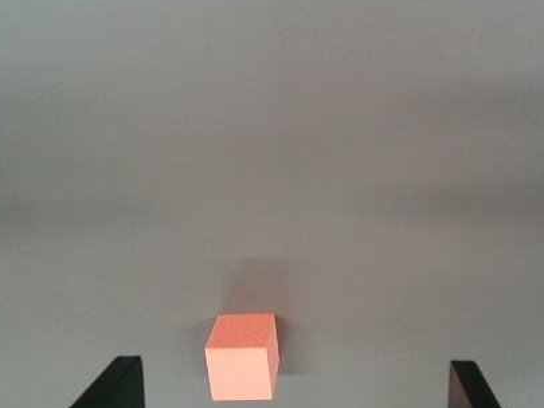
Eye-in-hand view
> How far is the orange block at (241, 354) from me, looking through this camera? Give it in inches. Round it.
The orange block at (241, 354) sits about 20 in away.
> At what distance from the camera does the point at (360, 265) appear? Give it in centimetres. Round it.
That's 53 cm.
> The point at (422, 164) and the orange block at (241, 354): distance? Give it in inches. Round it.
The distance is about 10 in.
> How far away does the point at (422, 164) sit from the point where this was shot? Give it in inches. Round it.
Maybe 19 in.
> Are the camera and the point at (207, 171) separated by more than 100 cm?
No
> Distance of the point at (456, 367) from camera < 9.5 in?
Yes
